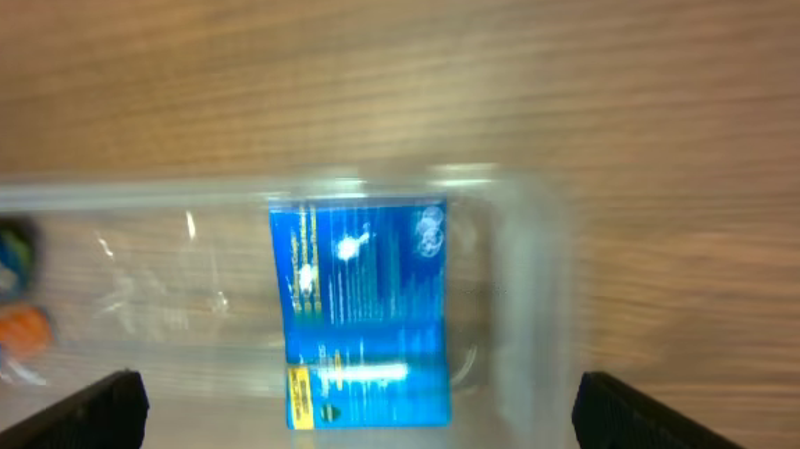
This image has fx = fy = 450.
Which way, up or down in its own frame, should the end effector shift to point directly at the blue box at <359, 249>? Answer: Down.
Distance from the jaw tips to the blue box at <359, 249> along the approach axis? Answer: Roughly 0.112 m.
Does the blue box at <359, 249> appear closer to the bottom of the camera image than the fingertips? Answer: No.
